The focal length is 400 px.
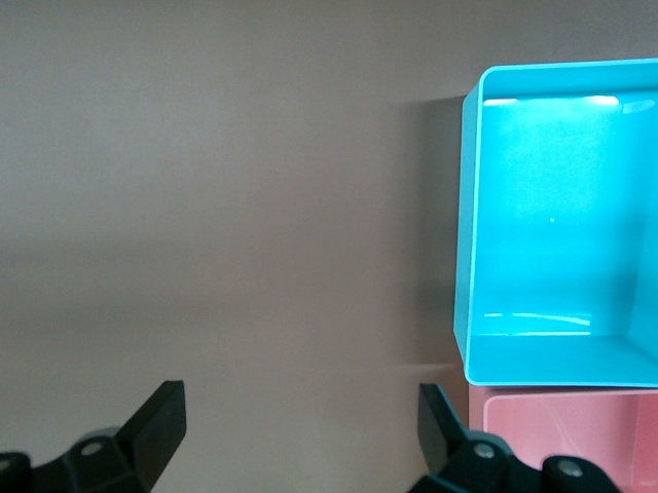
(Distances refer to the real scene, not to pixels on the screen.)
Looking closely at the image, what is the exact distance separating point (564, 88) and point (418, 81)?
6.10 inches

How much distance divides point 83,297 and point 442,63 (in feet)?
1.784

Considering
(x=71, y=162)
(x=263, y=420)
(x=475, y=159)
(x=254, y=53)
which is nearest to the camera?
(x=475, y=159)

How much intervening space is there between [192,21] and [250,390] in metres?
0.472

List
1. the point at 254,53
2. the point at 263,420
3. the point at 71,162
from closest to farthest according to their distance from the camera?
the point at 254,53 < the point at 71,162 < the point at 263,420

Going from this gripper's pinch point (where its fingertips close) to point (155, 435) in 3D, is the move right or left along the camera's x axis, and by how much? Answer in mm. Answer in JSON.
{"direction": "left", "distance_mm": 45}

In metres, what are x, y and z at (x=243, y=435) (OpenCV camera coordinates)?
(-0.128, 0.273, 0.574)

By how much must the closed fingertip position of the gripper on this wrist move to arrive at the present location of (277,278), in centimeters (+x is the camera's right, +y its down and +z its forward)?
(-5.9, -2.0, 34.9)

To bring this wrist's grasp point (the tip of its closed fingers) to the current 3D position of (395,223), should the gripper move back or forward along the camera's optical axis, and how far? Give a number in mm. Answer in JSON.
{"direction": "forward", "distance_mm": 323}

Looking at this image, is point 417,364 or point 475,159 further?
point 417,364

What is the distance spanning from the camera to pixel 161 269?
0.520 m

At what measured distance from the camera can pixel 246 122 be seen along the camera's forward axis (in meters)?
0.468

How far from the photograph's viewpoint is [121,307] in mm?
536

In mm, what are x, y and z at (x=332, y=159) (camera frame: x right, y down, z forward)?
(1, -105, 473)

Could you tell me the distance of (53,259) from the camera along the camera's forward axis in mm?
526

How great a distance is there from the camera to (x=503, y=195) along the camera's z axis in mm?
472

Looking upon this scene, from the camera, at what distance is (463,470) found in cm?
9.6

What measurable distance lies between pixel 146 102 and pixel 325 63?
8.56 inches

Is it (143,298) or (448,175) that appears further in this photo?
(143,298)

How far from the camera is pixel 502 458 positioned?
10.1cm

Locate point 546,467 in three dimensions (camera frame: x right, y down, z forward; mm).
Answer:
(53, 54, 96)

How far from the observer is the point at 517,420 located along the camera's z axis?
1.763 feet

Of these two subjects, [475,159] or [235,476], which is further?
[235,476]

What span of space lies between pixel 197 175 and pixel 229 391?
0.988ft

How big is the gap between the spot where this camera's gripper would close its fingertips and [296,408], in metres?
0.428

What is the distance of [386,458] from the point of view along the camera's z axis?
0.567 metres

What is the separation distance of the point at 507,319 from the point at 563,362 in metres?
0.080
